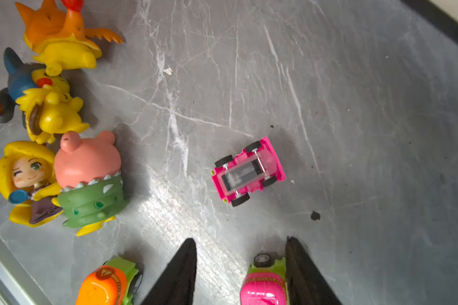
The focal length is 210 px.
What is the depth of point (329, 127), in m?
0.17
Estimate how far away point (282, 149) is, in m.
0.17
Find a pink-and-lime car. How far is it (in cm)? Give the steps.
Position in the image: (242, 175)
Endpoints: (216, 188), (277, 157)
Size in pixels = sqrt((277 - 216)**2 + (188 - 157)**2) = 68 px
Physical size ~ 4.7 cm
Distance = focal length * physical size / size in pixels = 210 * 4.7 / 68 = 14.5 cm
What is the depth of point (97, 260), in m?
0.17
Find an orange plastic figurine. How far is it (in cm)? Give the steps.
Position in the image: (57, 33)
Endpoints: (43, 1), (91, 68)
Size in pixels = sqrt((91 - 43)**2 + (68 - 1)**2) = 82 px
Physical size ~ 6.7 cm
Distance = focal length * physical size / size in pixels = 210 * 6.7 / 82 = 17.2 cm
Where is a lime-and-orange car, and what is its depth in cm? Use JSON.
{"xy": [109, 286], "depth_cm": 14.0}
